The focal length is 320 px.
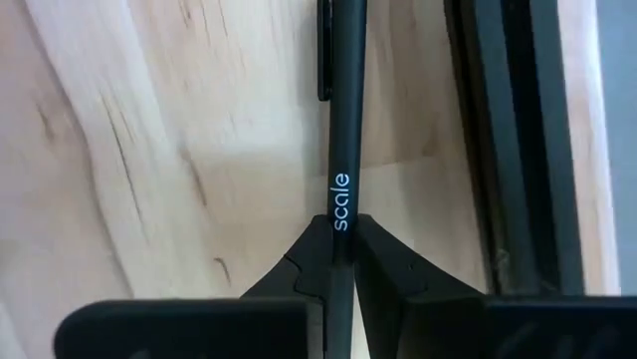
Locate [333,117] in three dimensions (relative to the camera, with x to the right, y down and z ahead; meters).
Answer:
(0.005, -0.017, 0.089)

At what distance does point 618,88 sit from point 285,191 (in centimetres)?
10.2

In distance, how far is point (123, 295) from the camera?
124mm

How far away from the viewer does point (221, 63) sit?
106mm

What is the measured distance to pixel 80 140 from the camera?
11.4 cm

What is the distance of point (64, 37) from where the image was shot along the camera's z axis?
105 mm

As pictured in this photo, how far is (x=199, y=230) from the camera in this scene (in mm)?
117

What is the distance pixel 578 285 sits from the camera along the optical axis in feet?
0.311

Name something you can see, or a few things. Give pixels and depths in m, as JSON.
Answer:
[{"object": "thin black pen", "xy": [338, 150], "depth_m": 0.090}, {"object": "dark rail", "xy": [508, 141], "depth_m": 0.089}]

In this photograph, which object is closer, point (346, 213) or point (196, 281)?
point (346, 213)

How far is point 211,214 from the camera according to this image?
11.6cm

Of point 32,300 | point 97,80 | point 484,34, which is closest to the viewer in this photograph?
point 484,34

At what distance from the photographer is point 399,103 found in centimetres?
10.1

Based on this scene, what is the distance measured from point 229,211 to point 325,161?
3.9 cm

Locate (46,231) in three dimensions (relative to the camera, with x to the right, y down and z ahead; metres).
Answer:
(-0.104, 0.020, 0.124)

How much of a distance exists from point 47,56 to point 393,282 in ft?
0.424

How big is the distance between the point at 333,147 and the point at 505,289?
7.0 centimetres

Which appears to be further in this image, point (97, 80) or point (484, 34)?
point (97, 80)
